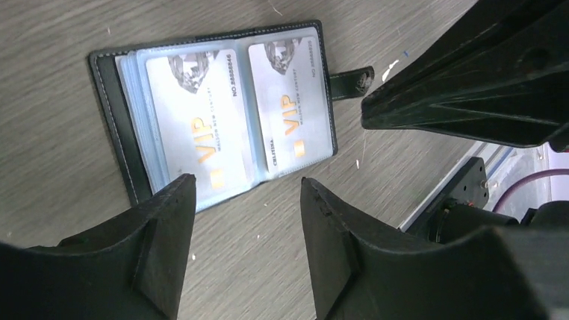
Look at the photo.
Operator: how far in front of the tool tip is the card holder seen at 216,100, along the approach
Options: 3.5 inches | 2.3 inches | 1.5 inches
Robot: 2.3 inches
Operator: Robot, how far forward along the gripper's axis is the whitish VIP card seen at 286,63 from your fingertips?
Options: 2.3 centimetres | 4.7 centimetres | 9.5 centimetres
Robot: 9.5 centimetres
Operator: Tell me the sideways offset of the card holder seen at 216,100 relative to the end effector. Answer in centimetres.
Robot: 1.9 centimetres left
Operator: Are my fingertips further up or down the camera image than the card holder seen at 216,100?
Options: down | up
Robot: down
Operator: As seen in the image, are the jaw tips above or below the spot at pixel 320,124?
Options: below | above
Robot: below
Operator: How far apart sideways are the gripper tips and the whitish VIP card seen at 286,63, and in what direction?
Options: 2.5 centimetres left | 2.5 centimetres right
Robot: 2.5 centimetres right
